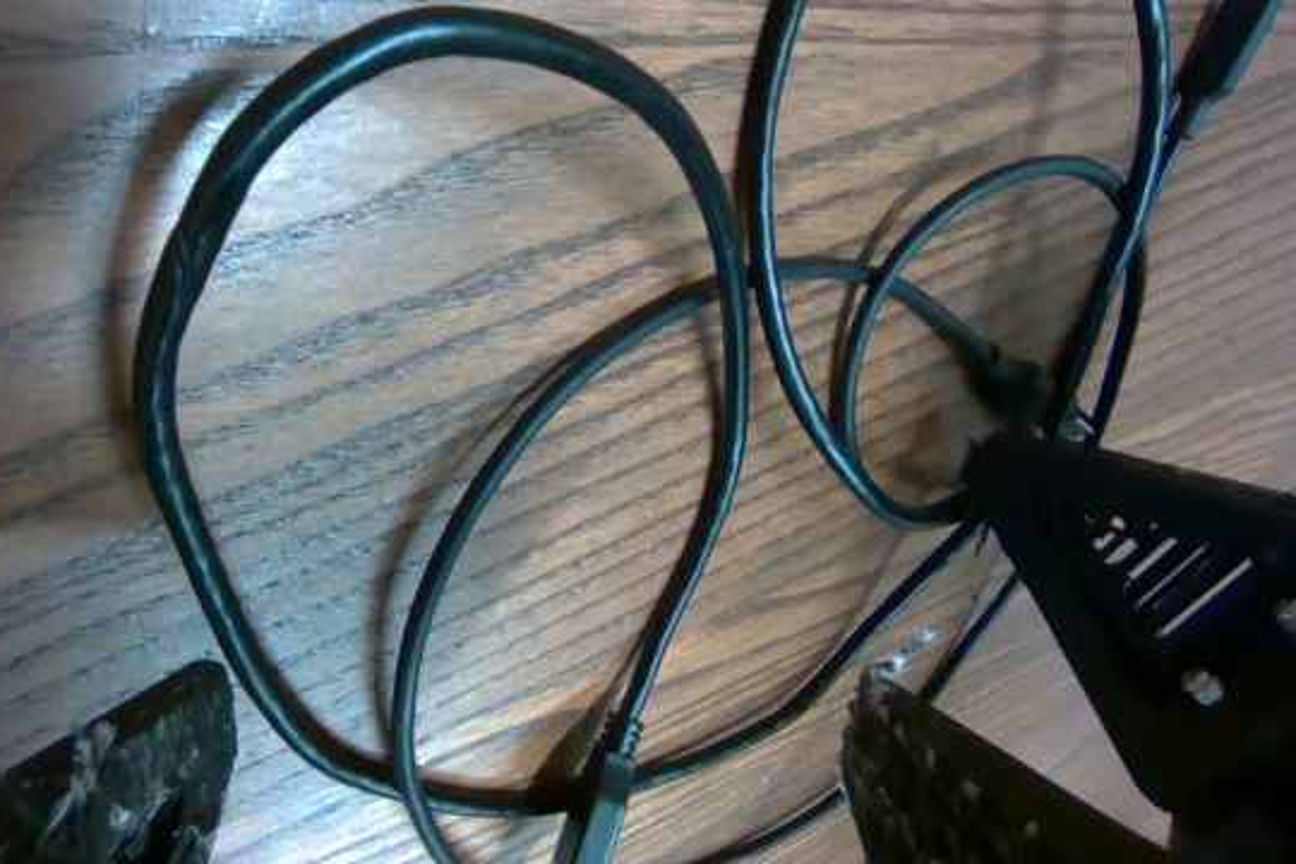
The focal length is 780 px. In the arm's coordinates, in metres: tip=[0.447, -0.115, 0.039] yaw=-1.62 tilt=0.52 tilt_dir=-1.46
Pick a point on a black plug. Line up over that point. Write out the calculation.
Black plug: pixel (1227, 44)
Where the gripper would land: (408, 542)
Gap right in the picture ≈ 0.215 m
Gap up in the picture ≈ 0.088 m
Picture right, in the arm's axes = (cos(yaw), sin(yaw)) = (cos(-1.62), sin(-1.62)) = (-0.049, -0.999)
Picture up, in the arm's axes = (-sin(yaw), cos(yaw)) = (0.999, -0.049)
Move = gap right × picture right + gap up × picture up = 0.215 × (-0.049, -0.999) + 0.088 × (0.999, -0.049) = (0.077, -0.219) m
Goal = tip + move = (0.447, -0.115) + (0.077, -0.219) = (0.524, -0.334) m
Length of the move = √(0.077² + (-0.219)²) = 0.232 m
Lined up before moving (within 0.02 m)? 0.232 ≥ 0.02, so no
